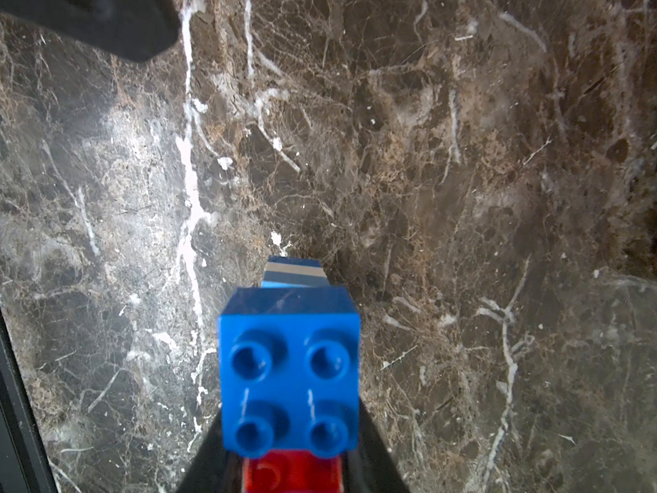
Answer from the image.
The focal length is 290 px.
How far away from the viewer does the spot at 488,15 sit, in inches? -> About 8.5 inches.
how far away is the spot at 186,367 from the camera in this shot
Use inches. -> About 8.8 inches.
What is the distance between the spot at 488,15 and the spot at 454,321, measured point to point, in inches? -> About 8.1 inches.
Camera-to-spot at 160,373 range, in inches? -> About 8.7 inches.
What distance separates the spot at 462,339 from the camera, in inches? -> About 10.0 inches.
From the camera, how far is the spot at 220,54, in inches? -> About 7.6 inches.
